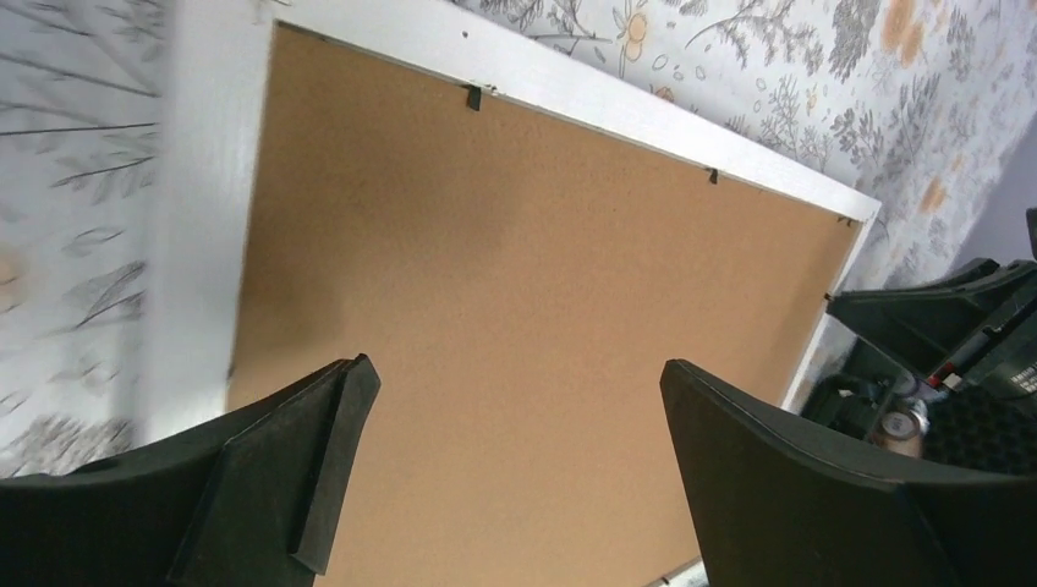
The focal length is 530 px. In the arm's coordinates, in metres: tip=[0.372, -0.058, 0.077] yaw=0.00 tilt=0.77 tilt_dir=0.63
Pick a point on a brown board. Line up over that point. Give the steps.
Brown board: pixel (487, 247)
Spot straight below the gripper: (426, 301)
Error right in the picture: about 0.025 m
Error up in the picture: about 0.015 m
Picture right, in the arm's axes = (cos(yaw), sin(yaw)) = (cos(0.00), sin(0.00)) = (1.000, 0.000)
Picture up, in the arm's axes = (-sin(yaw), cos(yaw)) = (0.000, 1.000)
Move = error right * picture right + error up * picture up = 0.025 * (1.000, 0.000) + 0.015 * (0.000, 1.000) = (0.025, 0.015) m
New position = tip + move = (0.372, -0.058) + (0.025, 0.015) = (0.397, -0.043) m
Length of the move = sqrt(0.025^2 + 0.015^2) = 0.029 m
Already lined up (within 0.02 m)? 0.029 >= 0.02, so no
